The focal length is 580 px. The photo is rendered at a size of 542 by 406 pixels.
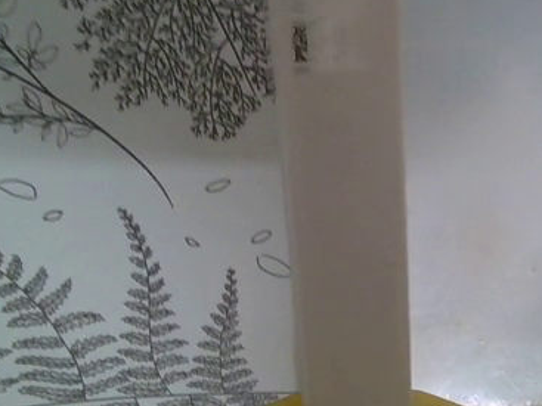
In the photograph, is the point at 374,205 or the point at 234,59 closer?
the point at 374,205

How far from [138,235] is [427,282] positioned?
0.07m

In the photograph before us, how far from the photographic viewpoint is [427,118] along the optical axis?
0.13 m

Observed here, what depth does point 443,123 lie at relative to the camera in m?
0.13

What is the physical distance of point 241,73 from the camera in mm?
129

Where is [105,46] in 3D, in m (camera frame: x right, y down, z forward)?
(-0.035, -0.033, 0.129)

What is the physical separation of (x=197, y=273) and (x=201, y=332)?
1.5 centimetres

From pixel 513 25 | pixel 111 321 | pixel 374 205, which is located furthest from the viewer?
pixel 111 321

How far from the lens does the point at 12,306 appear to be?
143mm

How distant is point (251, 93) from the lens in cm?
13.0

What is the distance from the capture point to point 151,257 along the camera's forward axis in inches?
5.49

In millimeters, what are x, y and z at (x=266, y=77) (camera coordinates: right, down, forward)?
(-1, -28, 129)

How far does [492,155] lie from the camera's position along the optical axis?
0.426ft

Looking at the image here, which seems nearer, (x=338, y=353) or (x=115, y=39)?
(x=338, y=353)

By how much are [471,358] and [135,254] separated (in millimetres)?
87

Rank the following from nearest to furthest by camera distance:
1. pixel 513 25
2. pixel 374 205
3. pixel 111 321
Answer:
pixel 374 205, pixel 513 25, pixel 111 321

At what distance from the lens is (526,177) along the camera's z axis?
5.15 inches

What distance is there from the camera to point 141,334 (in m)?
0.14

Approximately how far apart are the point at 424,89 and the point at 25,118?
0.288ft

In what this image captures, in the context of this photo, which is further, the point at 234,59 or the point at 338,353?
the point at 234,59

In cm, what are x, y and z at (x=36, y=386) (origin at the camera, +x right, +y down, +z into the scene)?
(-5.6, 4.5, 14.8)

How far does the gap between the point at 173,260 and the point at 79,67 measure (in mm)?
47
